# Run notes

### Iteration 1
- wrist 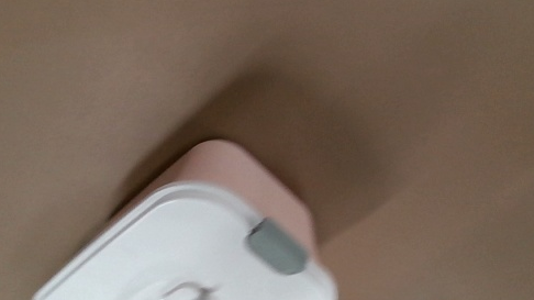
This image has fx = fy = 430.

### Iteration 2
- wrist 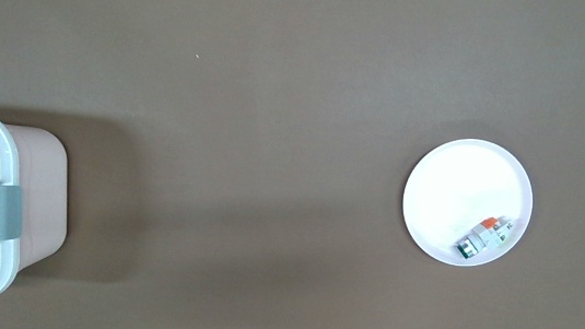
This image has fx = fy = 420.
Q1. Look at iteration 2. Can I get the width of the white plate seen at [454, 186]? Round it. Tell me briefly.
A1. About 19 cm.

